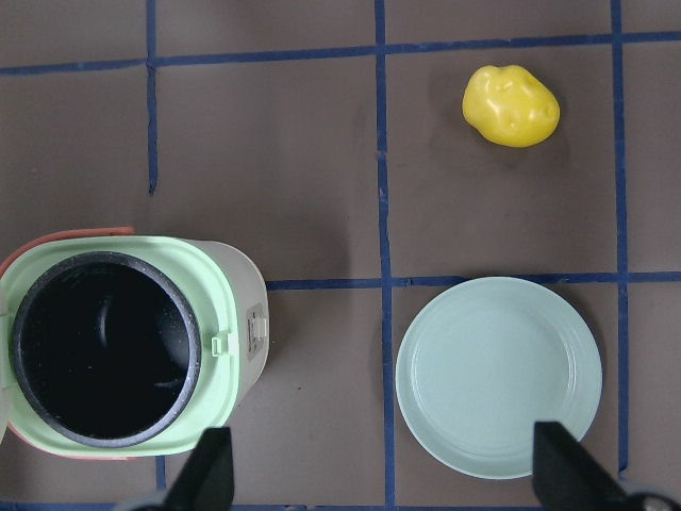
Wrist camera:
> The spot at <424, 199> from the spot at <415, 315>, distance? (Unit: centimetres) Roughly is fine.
About 12 cm, straight-line.
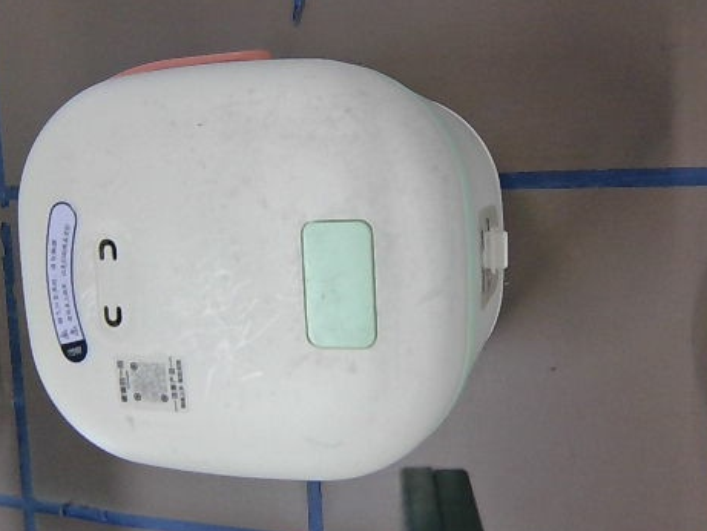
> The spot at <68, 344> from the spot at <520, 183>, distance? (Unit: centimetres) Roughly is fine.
About 25 cm, straight-line.
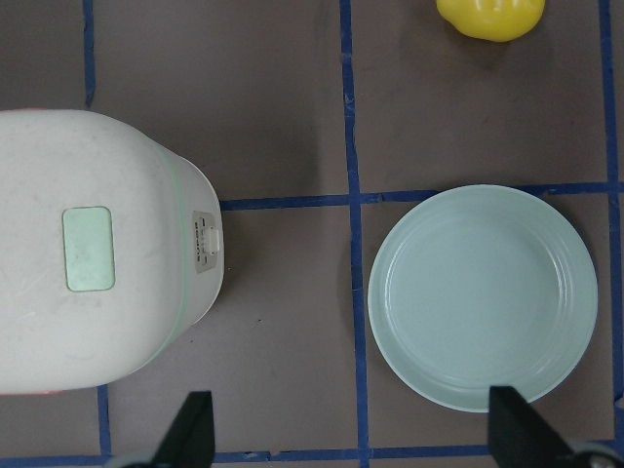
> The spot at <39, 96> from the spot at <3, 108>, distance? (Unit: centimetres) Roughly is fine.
About 4 cm, straight-line.
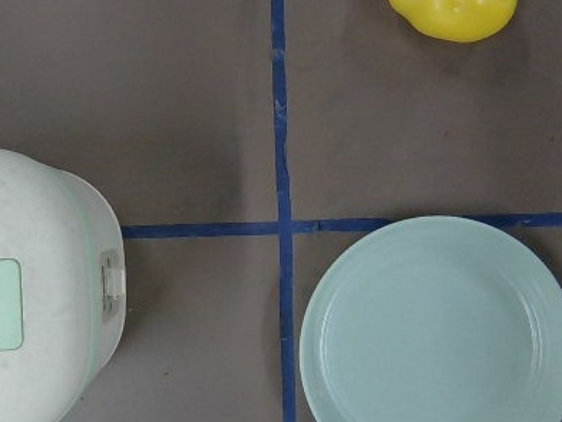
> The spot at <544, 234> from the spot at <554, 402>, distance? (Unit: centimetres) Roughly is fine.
About 12 cm, straight-line.
